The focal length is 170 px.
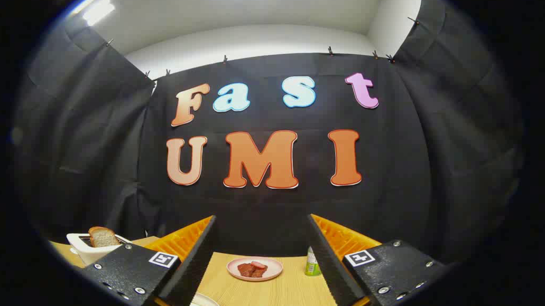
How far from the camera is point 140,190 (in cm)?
90.6

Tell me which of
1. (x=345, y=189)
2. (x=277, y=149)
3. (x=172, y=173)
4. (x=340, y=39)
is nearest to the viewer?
(x=345, y=189)

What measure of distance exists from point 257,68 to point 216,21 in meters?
1.356

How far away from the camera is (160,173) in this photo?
0.949 meters

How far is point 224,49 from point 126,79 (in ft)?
3.223

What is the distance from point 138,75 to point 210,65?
0.693 metres

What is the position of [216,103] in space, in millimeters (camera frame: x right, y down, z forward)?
(-341, -346, 982)

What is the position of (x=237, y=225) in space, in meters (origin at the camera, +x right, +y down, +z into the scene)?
(-0.167, 0.404, 0.763)

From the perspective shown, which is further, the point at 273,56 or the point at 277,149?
the point at 273,56

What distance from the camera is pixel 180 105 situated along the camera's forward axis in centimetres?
105.1

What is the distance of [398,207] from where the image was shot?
25.09 inches

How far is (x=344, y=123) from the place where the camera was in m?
0.797

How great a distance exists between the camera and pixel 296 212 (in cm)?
72.9

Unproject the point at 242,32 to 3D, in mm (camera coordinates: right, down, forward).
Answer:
(-313, -1515, 1444)

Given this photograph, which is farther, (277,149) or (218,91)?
(218,91)

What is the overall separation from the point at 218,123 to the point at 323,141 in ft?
1.928

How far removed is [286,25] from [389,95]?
5.098 feet

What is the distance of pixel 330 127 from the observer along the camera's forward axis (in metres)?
0.806

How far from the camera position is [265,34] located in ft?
4.616

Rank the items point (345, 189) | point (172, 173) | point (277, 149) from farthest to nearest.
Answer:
point (172, 173), point (277, 149), point (345, 189)

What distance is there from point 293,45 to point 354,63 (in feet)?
2.359

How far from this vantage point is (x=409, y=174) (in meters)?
0.663

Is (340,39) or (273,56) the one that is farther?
(340,39)
